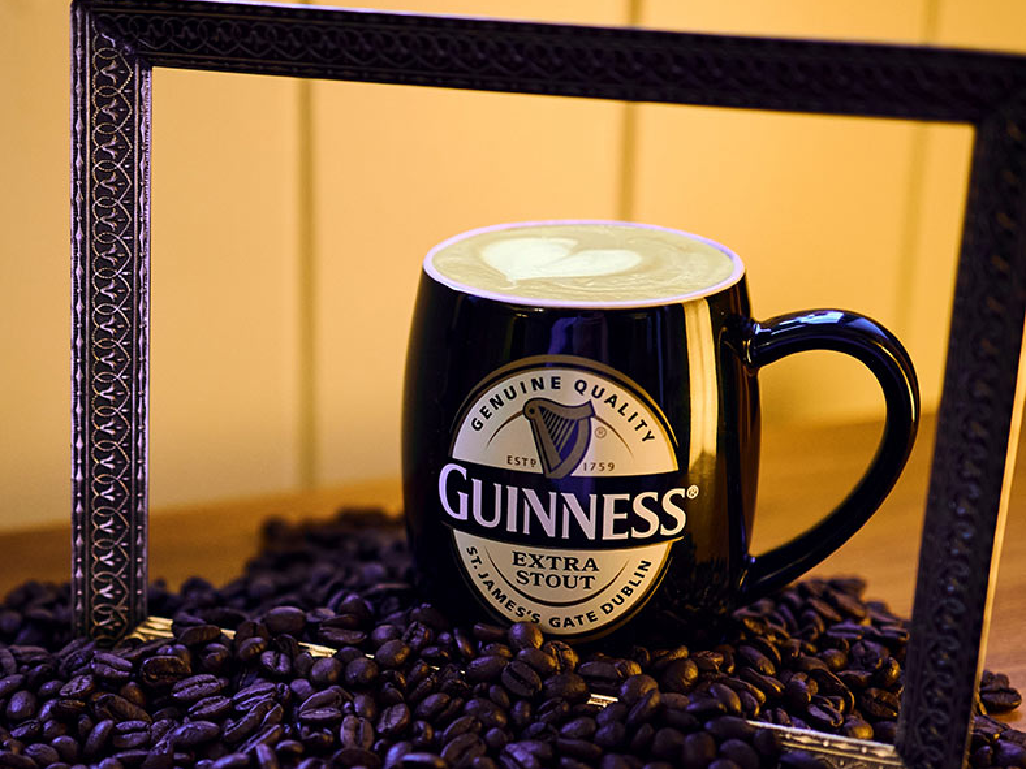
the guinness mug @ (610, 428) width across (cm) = 12.3
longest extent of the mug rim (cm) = 8.0
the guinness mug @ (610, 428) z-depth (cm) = 61.7
